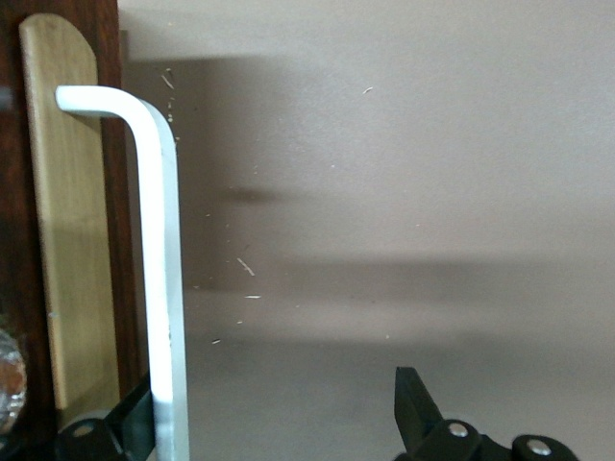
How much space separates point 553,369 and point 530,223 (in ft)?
0.35

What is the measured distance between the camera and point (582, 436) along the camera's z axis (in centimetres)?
26.8

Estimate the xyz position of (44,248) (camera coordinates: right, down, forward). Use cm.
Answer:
(-8.6, 0.4, 11.9)

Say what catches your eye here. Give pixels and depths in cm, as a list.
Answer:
- handle (164, 279): 11.7 cm

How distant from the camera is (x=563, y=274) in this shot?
9.96 inches

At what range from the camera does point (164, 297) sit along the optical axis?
0.385 ft

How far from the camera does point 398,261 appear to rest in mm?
264

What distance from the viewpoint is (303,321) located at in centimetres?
27.7

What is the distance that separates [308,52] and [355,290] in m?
0.17

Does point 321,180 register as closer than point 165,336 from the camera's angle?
No

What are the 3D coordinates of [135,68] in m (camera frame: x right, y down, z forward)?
(-0.125, -0.118, 0.263)

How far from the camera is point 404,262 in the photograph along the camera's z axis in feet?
0.86

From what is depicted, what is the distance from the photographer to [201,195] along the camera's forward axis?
271 millimetres

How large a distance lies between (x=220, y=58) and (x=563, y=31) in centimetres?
22.3

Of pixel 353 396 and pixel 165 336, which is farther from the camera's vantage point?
pixel 353 396

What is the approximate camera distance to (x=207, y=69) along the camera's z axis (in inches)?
10.17

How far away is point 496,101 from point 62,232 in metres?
0.25

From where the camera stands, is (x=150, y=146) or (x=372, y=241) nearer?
(x=150, y=146)
